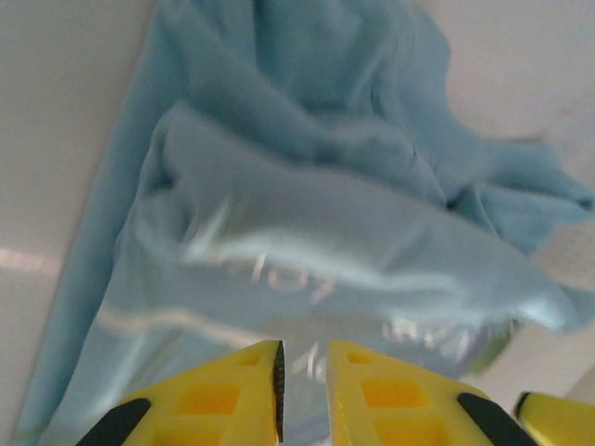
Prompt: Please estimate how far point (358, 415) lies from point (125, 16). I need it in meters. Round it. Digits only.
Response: 0.10

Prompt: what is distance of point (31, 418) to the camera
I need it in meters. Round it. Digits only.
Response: 0.13

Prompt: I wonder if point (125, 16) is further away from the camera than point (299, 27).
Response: No.

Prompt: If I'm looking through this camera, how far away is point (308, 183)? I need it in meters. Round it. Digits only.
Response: 0.10

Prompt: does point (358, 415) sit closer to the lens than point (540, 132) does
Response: Yes.

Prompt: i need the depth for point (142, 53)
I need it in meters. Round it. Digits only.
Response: 0.09

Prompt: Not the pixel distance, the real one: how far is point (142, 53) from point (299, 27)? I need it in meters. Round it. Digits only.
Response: 0.04

